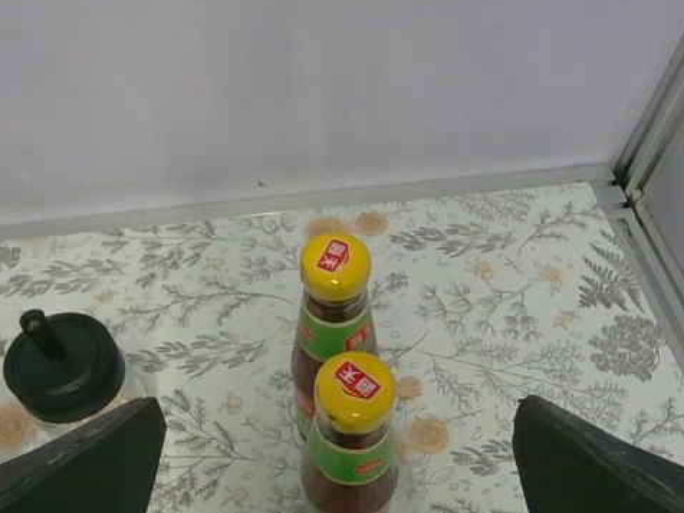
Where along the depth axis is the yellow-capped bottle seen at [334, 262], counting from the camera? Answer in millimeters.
~285 millimeters
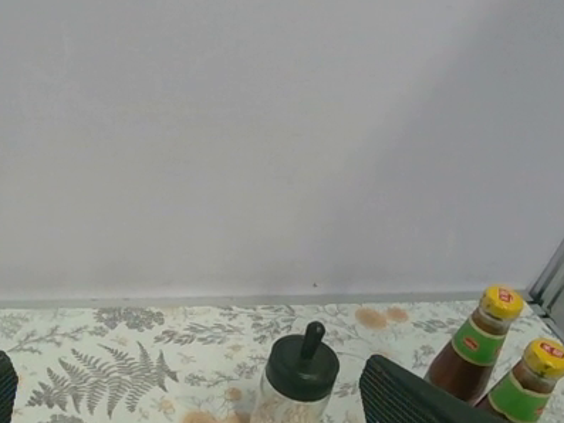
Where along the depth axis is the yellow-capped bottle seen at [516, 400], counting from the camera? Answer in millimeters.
~482 millimeters
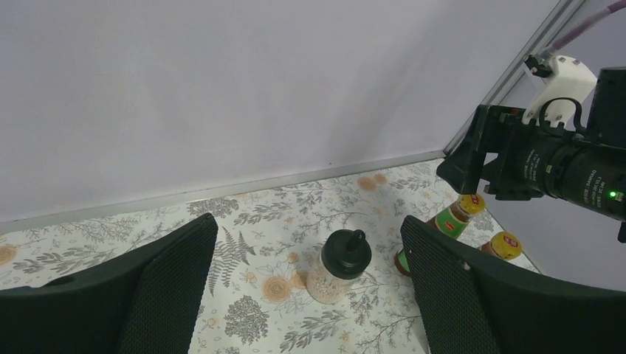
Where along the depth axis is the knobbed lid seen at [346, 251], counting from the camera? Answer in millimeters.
~403 millimeters
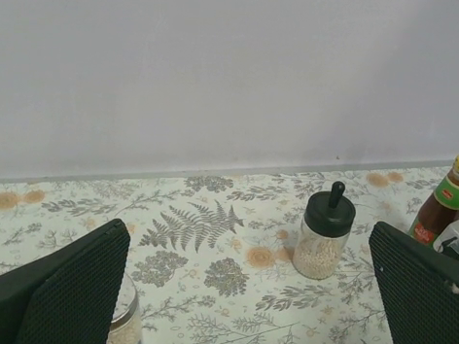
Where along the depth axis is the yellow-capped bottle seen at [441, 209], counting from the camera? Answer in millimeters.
~534 millimeters
